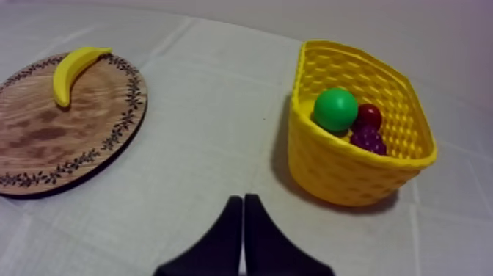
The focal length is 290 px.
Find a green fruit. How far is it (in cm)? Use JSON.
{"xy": [336, 104], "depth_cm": 37.6}
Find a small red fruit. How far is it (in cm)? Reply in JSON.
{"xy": [368, 118], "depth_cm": 39.6}
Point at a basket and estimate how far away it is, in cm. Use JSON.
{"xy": [350, 176], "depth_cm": 27.1}
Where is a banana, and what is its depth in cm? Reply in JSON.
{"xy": [83, 56], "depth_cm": 39.2}
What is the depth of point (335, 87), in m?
0.394
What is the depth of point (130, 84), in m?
0.395
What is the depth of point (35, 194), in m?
0.252
